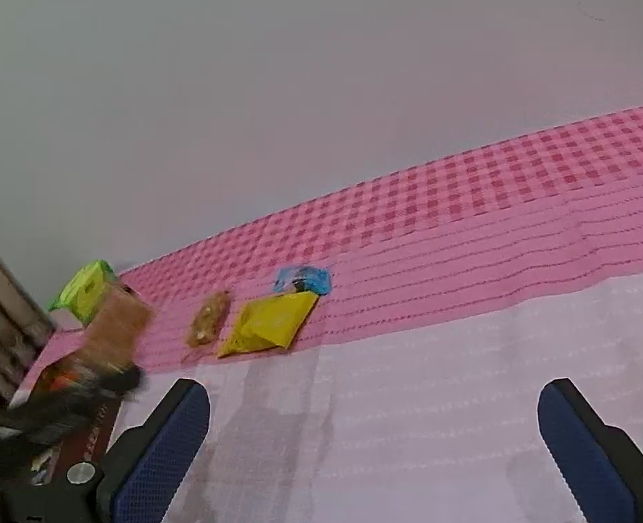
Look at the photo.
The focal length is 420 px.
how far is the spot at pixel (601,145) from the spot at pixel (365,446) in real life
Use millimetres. Around 409mm
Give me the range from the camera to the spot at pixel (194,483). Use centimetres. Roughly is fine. Around 30cm
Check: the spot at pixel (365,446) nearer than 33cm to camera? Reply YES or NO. YES
